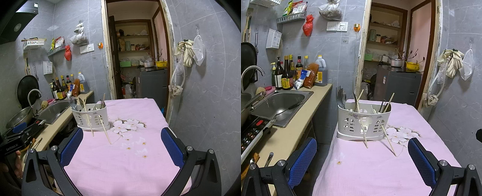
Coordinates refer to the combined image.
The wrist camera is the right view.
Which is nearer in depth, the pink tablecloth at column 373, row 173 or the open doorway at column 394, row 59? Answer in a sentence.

The pink tablecloth is in front.

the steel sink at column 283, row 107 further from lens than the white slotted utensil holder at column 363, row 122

Yes

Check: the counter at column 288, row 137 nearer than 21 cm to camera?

No

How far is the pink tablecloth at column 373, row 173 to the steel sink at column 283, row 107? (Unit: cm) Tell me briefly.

About 79.8 cm, straight-line.

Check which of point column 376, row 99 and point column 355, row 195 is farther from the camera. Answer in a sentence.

Point column 376, row 99 is more distant.

